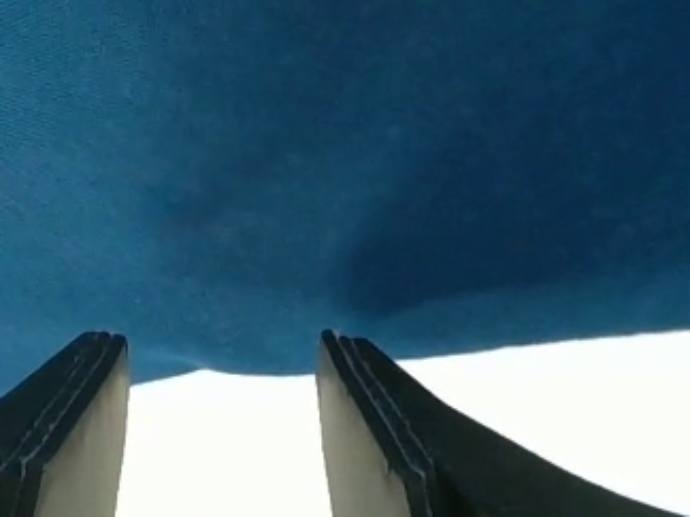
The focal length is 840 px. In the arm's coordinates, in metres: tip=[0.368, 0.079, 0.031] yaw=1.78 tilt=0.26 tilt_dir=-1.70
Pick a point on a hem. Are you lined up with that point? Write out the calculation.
Hem: at (228, 301)
Going straight down, the gripper lands at: (236, 252)
Gap right in the picture ≈ -0.001 m
Gap up in the picture ≈ -0.015 m
Picture right, in the arm's axes = (cos(yaw), sin(yaw)) = (cos(1.78), sin(1.78)) = (-0.208, 0.978)
Picture up, in the arm's axes = (-sin(yaw), cos(yaw)) = (-0.978, -0.208)
Move = gap right × picture right + gap up × picture up = -0.001 × (-0.208, 0.978) + (-0.015) × (-0.978, -0.208) = (0.015, 0.002) m
Target = tip + move = (0.368, 0.079) + (0.015, 0.002) = (0.383, 0.081) m
Distance to move = √(0.015² + 0.002²) = 0.015 m
Lined up (within 0.02 m)? 0.015 < 0.02, so yes
